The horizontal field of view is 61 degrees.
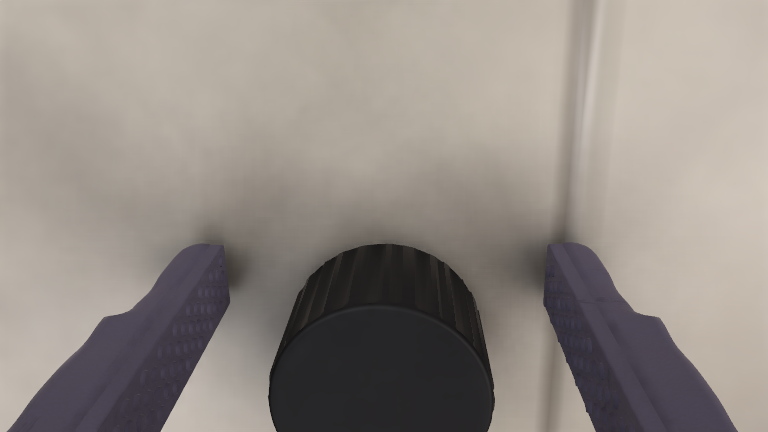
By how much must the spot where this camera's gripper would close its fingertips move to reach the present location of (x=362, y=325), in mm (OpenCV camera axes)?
(-5, 8, -29)

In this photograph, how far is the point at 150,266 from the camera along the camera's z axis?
0.17 metres

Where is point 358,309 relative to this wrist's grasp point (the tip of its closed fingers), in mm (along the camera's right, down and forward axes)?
(-6, 5, -30)

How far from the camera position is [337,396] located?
145 millimetres

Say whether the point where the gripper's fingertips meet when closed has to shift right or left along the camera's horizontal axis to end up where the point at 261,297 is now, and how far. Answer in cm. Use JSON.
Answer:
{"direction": "left", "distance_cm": 3.3}

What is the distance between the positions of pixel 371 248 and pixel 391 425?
0.04 metres

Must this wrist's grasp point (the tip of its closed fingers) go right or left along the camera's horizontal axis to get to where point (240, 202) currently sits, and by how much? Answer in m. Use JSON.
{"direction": "left", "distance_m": 0.037}

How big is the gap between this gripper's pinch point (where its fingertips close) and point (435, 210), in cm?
2.1

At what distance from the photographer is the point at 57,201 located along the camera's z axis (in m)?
0.17

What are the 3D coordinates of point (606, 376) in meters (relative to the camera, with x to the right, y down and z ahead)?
(0.039, 0.028, 0.114)

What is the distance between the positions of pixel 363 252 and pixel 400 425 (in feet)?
0.14

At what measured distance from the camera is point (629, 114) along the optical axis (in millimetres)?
155

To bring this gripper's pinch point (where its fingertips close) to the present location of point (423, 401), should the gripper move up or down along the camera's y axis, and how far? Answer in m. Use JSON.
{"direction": "down", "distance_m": 0.026}

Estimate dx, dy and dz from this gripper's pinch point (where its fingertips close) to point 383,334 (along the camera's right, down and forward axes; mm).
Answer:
(0, 10, -29)

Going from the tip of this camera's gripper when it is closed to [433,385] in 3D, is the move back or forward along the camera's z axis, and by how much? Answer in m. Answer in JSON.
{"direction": "back", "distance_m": 0.025}

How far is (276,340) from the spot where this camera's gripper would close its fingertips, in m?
0.04

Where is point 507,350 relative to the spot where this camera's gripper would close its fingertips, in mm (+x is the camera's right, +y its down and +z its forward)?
(33, 22, 10)

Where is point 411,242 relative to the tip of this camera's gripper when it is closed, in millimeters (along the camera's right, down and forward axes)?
(7, -8, 1)

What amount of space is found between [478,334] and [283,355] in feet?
0.14

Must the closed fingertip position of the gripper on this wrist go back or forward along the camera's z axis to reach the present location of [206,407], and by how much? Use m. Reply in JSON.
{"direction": "forward", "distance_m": 0.020}
